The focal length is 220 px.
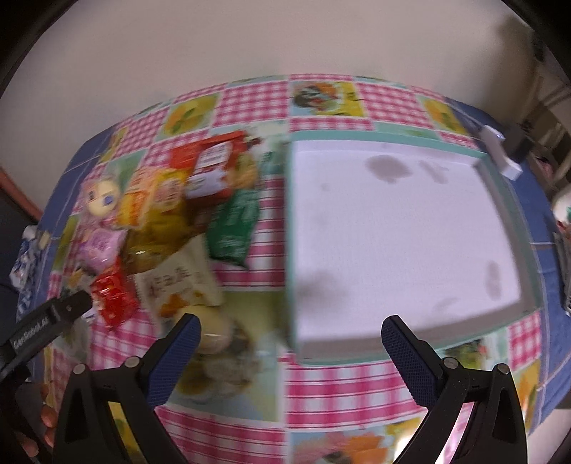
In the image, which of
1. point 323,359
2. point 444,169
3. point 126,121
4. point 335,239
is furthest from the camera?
point 126,121

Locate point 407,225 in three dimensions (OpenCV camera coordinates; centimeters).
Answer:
(11.5, -2.6, 19.2)

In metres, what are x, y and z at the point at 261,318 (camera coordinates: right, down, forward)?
(-0.023, 0.055, 0.173)

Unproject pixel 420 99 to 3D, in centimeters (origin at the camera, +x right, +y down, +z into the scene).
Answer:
(25.9, -29.8, 29.5)

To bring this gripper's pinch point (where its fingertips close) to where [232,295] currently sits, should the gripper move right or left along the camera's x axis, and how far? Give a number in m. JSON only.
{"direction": "left", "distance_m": 0.050}

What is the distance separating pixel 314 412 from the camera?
136 millimetres

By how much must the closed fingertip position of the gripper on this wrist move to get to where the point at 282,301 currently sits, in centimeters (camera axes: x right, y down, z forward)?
(-0.7, 0.5, 4.8)

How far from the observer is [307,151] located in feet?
0.778

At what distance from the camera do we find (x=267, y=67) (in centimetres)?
32.1

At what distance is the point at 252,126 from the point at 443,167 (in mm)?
272

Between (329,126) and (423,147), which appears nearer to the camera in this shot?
(423,147)

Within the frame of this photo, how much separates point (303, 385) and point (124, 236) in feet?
0.781

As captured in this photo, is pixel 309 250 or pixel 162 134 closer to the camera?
pixel 309 250

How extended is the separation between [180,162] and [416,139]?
305mm

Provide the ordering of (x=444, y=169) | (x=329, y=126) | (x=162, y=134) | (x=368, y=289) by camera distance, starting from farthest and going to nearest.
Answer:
(x=162, y=134), (x=329, y=126), (x=444, y=169), (x=368, y=289)

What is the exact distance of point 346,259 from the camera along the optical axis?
183mm

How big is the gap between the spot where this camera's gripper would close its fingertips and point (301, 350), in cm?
4.7

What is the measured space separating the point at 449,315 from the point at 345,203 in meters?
0.147

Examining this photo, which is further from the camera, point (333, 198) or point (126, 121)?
point (126, 121)

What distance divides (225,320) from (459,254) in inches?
9.00

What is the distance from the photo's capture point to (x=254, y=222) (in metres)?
0.186

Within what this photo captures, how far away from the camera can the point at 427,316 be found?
15.6 cm

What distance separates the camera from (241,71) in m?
0.327

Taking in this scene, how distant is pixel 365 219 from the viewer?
0.649 ft

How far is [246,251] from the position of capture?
17.5 centimetres

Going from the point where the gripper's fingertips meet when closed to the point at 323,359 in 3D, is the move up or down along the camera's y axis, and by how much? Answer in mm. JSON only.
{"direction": "down", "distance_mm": 43}

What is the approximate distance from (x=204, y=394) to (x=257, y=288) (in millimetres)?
106
